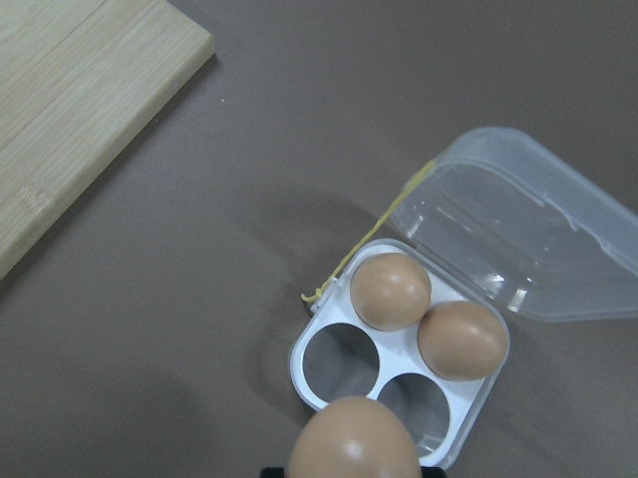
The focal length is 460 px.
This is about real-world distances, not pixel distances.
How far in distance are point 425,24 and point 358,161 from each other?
0.13 meters

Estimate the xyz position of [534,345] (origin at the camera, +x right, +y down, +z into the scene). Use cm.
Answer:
(14.1, 6.8, 30.3)

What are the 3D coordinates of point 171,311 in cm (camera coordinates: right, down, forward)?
(-8.5, 4.0, 26.7)

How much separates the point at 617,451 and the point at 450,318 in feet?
0.54

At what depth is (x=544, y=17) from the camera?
0.37 metres

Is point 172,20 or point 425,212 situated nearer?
point 425,212

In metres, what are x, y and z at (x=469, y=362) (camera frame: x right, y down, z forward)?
(0.076, 0.062, 0.236)

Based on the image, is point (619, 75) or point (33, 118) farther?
point (619, 75)

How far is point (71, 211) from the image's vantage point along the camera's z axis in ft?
0.89

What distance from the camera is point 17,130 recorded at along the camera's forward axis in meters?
0.26

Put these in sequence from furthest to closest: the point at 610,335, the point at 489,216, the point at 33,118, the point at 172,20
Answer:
the point at 610,335 → the point at 172,20 → the point at 33,118 → the point at 489,216

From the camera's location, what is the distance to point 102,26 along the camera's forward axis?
282 millimetres

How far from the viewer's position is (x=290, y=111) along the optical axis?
310 millimetres

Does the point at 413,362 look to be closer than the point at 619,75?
Yes

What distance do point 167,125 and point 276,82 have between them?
78 millimetres

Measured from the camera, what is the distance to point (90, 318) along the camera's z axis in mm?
259

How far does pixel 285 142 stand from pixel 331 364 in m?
0.14

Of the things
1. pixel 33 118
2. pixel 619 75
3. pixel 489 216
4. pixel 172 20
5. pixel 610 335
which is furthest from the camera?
pixel 619 75

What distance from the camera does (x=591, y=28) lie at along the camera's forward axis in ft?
1.24

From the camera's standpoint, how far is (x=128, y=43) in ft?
0.93

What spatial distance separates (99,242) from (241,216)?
83mm

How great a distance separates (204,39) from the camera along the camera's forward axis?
29.3 centimetres

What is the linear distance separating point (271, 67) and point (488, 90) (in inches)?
6.32
